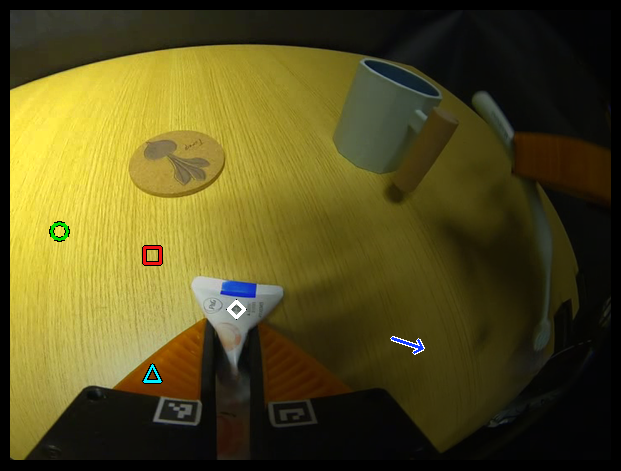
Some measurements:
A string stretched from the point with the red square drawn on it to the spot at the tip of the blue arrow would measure 8.3 inches.
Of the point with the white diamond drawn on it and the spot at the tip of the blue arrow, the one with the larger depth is the spot at the tip of the blue arrow.
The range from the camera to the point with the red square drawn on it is 6.0 inches.
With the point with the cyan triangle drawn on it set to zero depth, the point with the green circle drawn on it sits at 2.2 inches.
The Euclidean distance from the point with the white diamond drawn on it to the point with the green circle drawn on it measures 6.0 inches.
